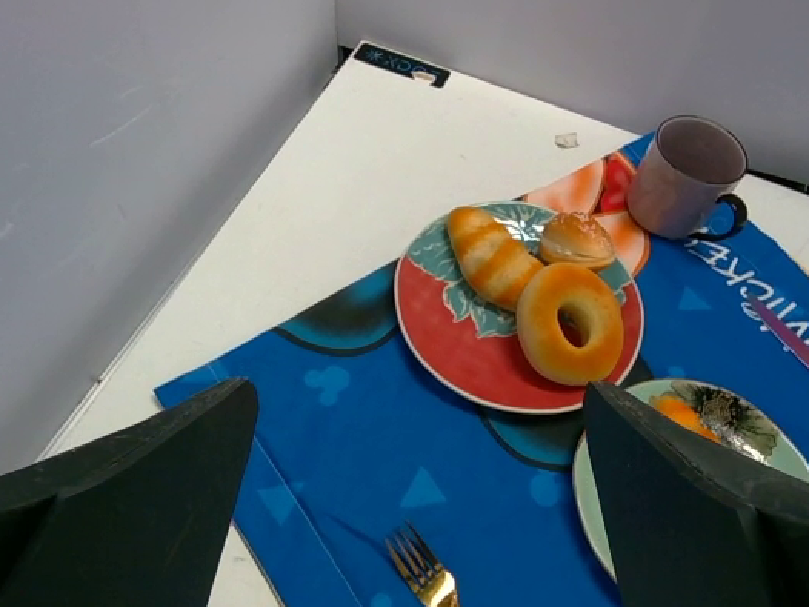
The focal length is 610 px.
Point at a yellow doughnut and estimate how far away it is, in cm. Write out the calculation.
Location: (571, 292)
Endpoints: (570, 265), (570, 384)
Apparent span = 384 − 265 = 119 px
Real span ≈ 9.4 cm
Distance from the camera = focal length × real span / apparent span = 610 × 9.4 / 119 = 48.2 cm
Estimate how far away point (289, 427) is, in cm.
45.5
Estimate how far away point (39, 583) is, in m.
0.074
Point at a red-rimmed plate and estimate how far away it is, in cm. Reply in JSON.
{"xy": [462, 338], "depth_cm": 50.6}
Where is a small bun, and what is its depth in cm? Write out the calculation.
Location: (575, 238)
Endpoints: (543, 233), (613, 245)
Apparent span = √((613 − 543)² + (245 − 233)²) = 71 px
Real span ≈ 6.0 cm
Distance from the camera = focal length × real span / apparent span = 610 × 6.0 / 71 = 51.5 cm
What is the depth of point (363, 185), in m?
0.595
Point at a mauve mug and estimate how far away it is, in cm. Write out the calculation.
Location: (694, 162)
Endpoints: (686, 116), (686, 237)
Apparent span = 237 − 116 = 121 px
Real span ≈ 11.5 cm
Distance from the camera = focal length × real span / apparent span = 610 × 11.5 / 121 = 58.0 cm
